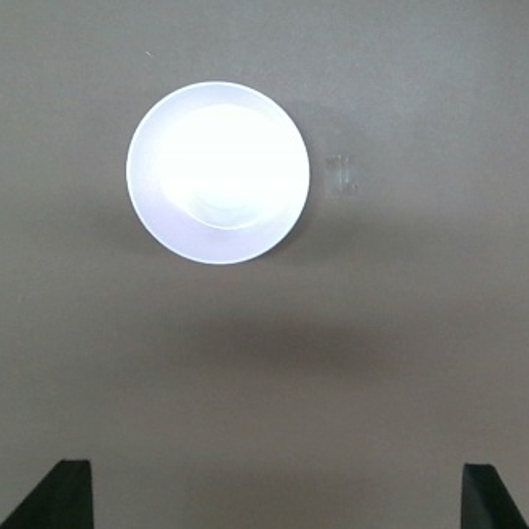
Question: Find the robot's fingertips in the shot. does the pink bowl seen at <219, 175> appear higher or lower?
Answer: higher

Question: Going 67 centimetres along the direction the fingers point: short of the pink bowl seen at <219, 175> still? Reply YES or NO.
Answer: NO

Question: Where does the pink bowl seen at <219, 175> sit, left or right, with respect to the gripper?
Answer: left

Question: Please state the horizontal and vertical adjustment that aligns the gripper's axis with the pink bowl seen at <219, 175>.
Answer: left 6.1 centimetres; up 8.2 centimetres

